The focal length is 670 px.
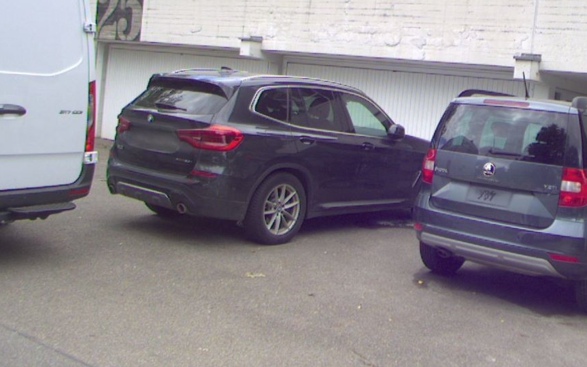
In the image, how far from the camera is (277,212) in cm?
683

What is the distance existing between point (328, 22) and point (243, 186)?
556cm

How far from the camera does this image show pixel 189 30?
1364 centimetres

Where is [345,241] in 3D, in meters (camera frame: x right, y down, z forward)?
(0.57, 0.60, 7.35)

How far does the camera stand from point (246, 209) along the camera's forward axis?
256 inches

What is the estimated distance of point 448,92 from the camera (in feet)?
34.1

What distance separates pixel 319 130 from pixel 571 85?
489 centimetres

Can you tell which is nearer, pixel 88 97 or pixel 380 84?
pixel 88 97

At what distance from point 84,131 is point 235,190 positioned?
4.38 ft

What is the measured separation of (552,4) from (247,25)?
19.4 ft

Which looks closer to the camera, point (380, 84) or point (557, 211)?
point (557, 211)

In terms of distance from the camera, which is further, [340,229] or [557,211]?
[340,229]

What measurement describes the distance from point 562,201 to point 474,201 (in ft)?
2.33

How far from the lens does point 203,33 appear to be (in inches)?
528

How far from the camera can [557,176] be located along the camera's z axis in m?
4.81

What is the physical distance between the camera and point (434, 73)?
34.6ft

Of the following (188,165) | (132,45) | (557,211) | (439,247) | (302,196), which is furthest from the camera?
(132,45)

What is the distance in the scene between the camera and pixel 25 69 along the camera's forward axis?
545 cm

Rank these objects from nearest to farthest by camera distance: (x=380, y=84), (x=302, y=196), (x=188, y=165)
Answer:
(x=188, y=165) → (x=302, y=196) → (x=380, y=84)

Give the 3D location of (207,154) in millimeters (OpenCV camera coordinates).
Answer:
(-744, -261, 6357)

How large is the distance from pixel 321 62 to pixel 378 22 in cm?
190

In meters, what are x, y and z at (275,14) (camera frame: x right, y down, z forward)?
(-0.30, -2.88, 12.06)

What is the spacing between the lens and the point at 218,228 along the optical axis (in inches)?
300
